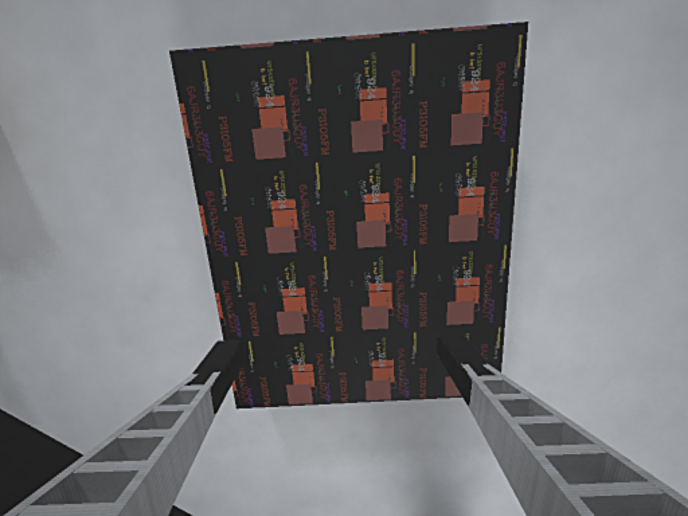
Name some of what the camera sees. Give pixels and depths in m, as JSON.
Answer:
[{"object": "box", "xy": [356, 204], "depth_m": 0.189}]

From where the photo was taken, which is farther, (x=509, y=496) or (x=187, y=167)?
(x=509, y=496)

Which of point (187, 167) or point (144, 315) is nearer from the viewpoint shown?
point (187, 167)

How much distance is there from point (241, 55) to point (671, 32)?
0.30 meters

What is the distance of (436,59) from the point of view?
0.17m

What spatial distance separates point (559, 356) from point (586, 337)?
0.094 feet

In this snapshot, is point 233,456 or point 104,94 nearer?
point 104,94

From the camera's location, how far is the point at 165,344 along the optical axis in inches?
10.52

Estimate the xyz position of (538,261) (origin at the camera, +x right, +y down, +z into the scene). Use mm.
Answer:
(167, 3, 245)

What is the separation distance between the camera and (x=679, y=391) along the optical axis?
0.904 ft

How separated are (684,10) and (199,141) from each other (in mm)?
346

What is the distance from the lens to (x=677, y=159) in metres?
0.22

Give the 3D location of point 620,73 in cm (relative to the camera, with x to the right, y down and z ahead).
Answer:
(20.4, -13.6, 21.0)

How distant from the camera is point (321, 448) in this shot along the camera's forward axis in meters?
0.29

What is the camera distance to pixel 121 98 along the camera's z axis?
0.22 metres

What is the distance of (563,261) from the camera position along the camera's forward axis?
245 mm

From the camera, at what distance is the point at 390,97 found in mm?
173

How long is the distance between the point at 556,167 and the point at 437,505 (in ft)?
1.19
